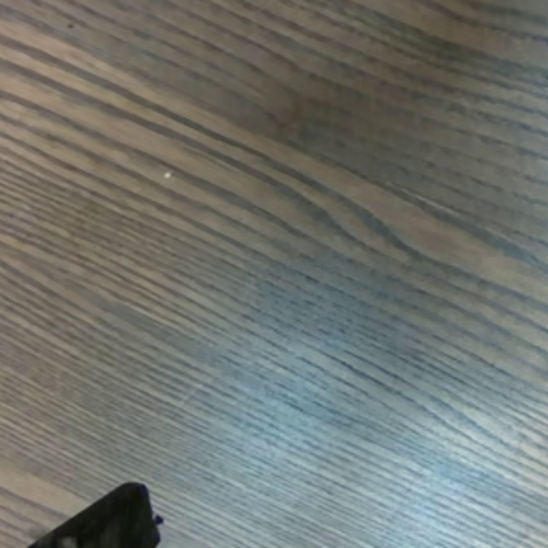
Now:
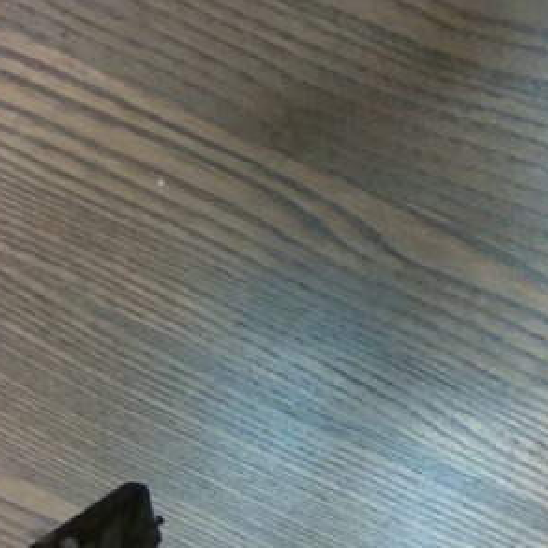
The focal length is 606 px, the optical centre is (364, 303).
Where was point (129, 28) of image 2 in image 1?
[135, 20]
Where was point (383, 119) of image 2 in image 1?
[391, 111]
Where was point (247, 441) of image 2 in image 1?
[254, 435]
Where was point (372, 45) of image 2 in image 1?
[380, 36]
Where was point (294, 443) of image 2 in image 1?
[300, 437]
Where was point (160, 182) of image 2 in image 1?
[167, 175]
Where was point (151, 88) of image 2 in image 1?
[158, 80]
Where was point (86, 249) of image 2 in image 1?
[92, 242]
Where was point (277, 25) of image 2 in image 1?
[285, 15]
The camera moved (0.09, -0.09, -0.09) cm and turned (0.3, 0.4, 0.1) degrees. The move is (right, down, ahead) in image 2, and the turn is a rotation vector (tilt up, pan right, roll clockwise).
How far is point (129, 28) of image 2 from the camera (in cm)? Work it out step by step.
In image 1: (135, 20)
Lens distortion: small
Without the rotation = (135, 20) rotated by (-0.3, -0.4, -0.1) degrees = (130, 24)
Disparity in y = 24 - 28 = -4 px, too small to triangulate
Depth by eye ≈ 16.3 cm
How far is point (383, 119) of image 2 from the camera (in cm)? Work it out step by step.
In image 1: (391, 111)
Lens distortion: small
Without the rotation = (391, 111) rotated by (-0.3, -0.4, -0.1) degrees = (386, 114)
Disparity in y = 114 - 119 = -5 px, too small to triangulate
Depth by eye ≈ 16.0 cm
